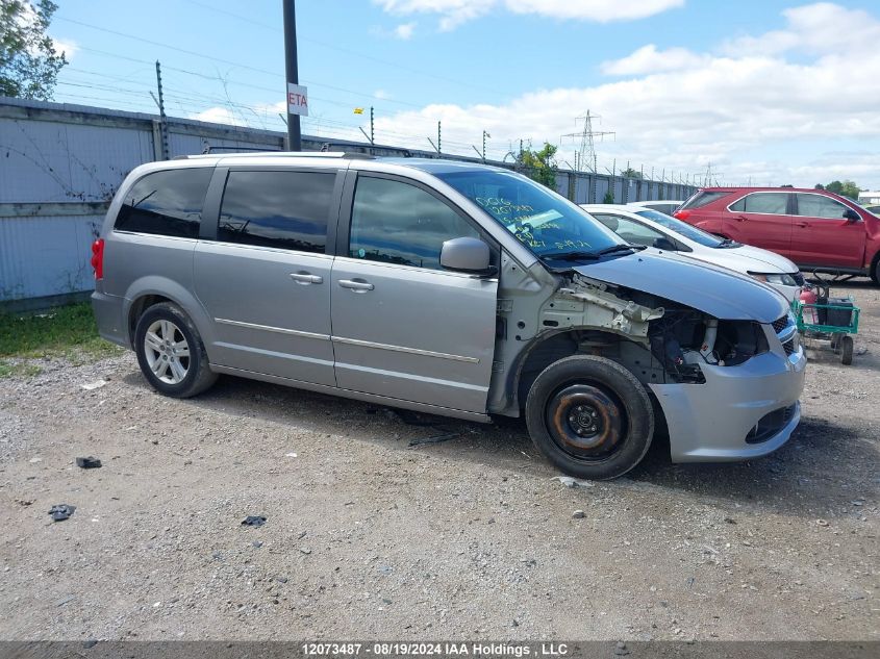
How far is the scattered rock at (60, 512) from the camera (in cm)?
394.3
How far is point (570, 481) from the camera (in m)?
4.254
